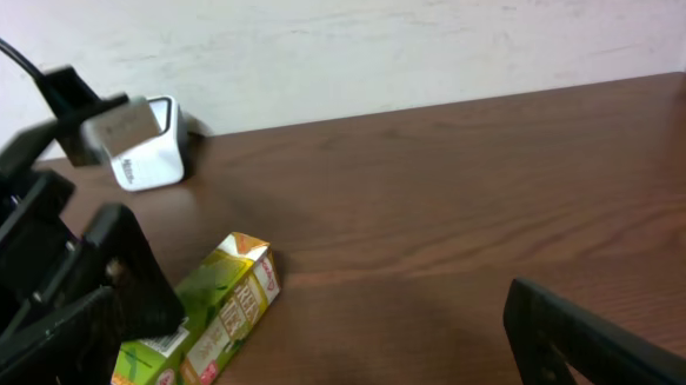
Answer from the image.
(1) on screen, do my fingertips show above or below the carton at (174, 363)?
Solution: Above.
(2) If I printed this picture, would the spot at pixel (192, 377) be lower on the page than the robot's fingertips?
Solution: Yes.
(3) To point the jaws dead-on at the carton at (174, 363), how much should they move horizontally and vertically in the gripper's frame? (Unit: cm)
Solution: 7.8 cm to the left and 12.1 cm down.
